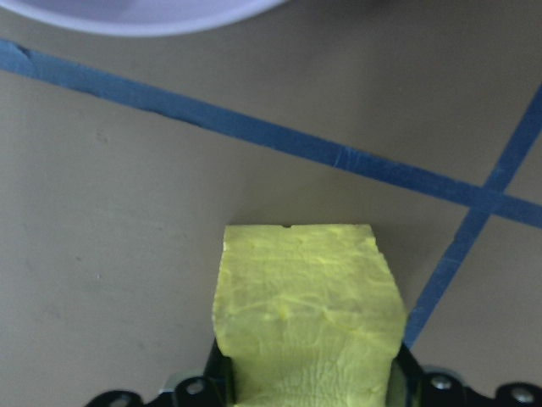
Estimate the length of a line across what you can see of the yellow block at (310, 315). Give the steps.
Actual size ~ 5.9 cm
Opposite edges: (213, 315), (405, 315)
Size in pixels = 405 - 213 = 192 px
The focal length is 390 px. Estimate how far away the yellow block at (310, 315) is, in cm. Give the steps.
Depth = focal length * actual size / size in pixels = 390 * 5.9 / 192 = 12.0 cm
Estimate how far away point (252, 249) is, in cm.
15.0
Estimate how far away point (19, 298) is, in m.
0.187
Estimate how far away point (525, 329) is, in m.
0.192
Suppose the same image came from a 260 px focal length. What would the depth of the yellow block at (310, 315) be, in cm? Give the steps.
Depth = focal length * actual size / size in pixels = 260 * 5.9 / 192 = 8.0 cm
